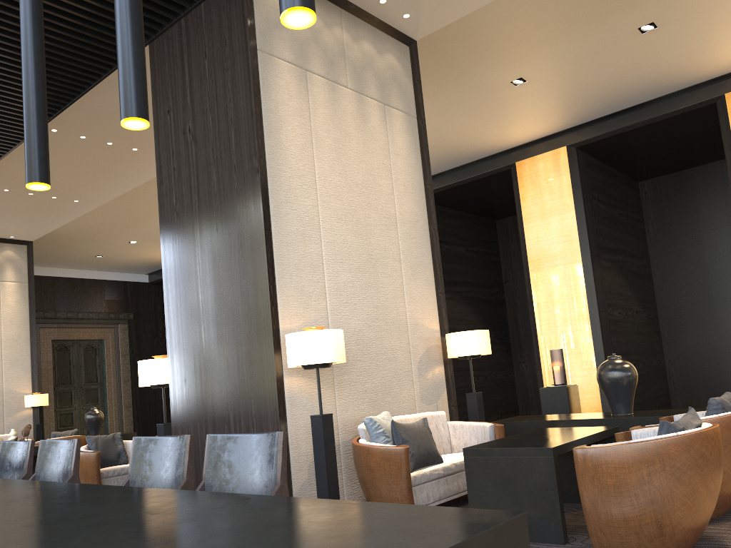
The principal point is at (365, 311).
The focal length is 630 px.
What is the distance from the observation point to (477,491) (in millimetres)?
3745

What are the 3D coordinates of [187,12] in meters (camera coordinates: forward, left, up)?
(4.88, 1.37, 2.31)

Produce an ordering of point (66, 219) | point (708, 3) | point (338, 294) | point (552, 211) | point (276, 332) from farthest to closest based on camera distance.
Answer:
point (66, 219) → point (552, 211) → point (708, 3) → point (338, 294) → point (276, 332)

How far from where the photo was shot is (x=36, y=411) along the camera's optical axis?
11.2 metres

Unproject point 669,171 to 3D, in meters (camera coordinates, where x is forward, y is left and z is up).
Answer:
(11.06, -5.33, 2.45)

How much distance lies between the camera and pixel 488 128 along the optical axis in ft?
29.5

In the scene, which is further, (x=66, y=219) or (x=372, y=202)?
(x=66, y=219)

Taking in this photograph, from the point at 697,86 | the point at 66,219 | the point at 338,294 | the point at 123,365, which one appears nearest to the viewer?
the point at 338,294

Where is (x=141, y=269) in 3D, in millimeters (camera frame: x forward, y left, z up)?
(16170, 5726, 1077)

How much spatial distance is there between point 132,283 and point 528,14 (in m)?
13.1

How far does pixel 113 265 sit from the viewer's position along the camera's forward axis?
50.5ft

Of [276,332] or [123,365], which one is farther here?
[123,365]

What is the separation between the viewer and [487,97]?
7.98 m

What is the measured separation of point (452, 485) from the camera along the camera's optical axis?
4431 mm

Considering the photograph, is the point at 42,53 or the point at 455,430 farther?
the point at 455,430

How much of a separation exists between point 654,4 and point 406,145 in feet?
9.69

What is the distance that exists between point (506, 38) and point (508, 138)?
2931 millimetres

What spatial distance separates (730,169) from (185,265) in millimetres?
6955

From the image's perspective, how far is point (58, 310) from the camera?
15.0 m

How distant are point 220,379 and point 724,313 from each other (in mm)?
9319

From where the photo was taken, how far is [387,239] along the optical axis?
209 inches

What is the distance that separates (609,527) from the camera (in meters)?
3.01

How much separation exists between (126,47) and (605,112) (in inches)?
342
